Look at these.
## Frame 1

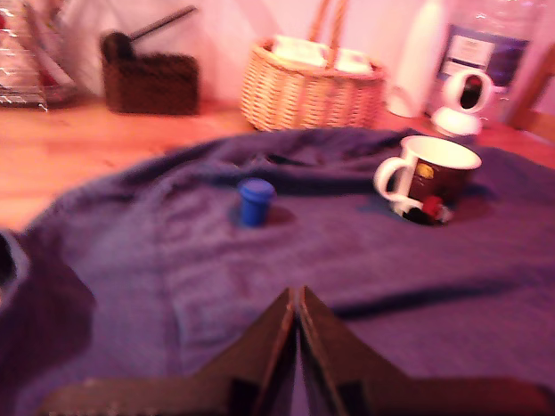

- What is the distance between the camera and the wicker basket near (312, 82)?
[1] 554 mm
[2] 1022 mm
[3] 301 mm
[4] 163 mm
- [1] 554 mm
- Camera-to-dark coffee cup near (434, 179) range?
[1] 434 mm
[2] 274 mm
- [1] 434 mm
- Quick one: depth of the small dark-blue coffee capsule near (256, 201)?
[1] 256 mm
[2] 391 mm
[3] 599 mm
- [2] 391 mm
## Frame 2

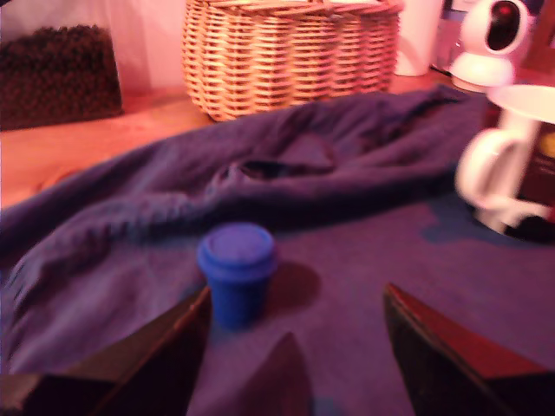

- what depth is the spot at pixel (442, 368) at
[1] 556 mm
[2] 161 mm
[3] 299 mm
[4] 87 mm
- [4] 87 mm
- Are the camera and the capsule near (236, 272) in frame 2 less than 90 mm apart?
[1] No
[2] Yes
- [1] No
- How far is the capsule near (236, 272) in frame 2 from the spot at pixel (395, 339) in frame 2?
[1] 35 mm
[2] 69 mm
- [2] 69 mm
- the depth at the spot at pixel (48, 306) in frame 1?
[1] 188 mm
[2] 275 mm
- [2] 275 mm
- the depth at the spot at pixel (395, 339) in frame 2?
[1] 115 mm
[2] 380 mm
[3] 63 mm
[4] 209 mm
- [1] 115 mm
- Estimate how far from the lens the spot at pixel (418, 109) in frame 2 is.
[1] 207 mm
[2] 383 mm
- [2] 383 mm
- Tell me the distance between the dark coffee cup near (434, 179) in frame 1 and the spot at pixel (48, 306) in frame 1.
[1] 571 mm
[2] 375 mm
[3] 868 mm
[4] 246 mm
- [2] 375 mm
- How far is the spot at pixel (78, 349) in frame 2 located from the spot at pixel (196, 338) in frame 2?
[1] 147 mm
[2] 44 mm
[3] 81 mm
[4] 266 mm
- [3] 81 mm
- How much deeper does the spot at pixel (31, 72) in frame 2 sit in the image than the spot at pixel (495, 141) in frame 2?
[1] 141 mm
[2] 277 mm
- [1] 141 mm
